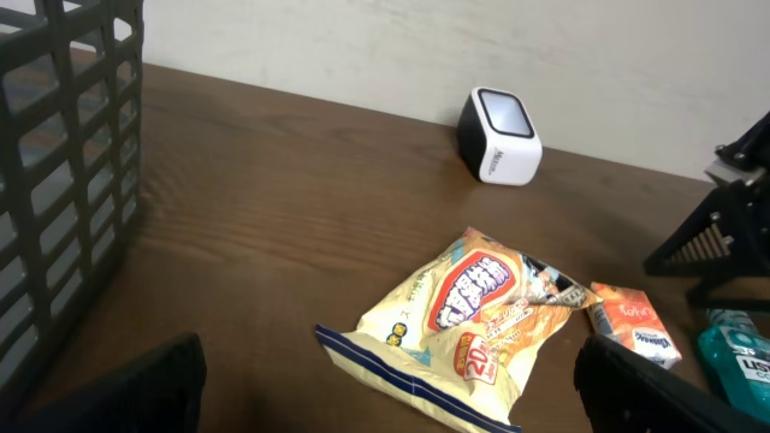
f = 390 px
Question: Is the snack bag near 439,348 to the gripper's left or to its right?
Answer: right

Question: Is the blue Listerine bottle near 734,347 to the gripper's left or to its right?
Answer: right

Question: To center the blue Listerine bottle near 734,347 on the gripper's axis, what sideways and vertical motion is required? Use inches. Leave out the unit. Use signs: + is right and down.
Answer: [11.9, 6.9]

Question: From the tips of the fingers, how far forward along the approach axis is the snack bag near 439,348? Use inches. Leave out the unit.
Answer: 4.7

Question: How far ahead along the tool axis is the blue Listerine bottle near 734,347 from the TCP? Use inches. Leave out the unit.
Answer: 7.2

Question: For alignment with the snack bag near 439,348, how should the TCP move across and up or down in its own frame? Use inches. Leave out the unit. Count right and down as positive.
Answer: [1.4, 4.6]

